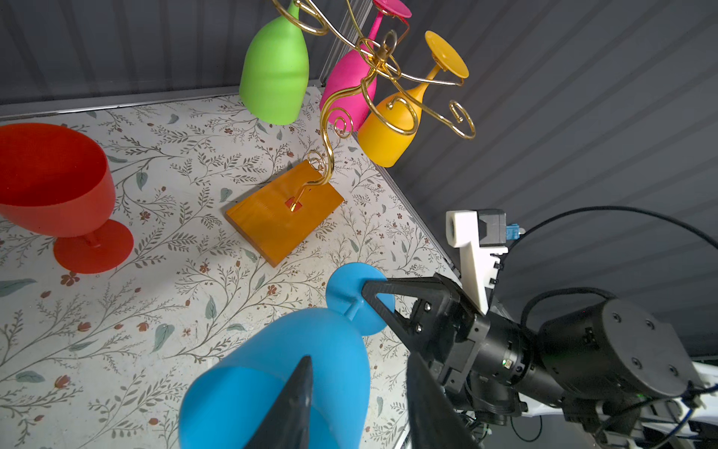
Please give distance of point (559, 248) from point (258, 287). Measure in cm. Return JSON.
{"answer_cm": 63.6}
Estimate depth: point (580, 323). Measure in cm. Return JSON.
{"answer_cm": 18.7}
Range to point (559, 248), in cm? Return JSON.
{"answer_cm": 56.4}
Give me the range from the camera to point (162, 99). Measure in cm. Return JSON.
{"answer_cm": 48.2}
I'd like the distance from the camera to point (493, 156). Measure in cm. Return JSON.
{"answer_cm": 57.5}
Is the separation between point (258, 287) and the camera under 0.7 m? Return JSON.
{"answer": true}
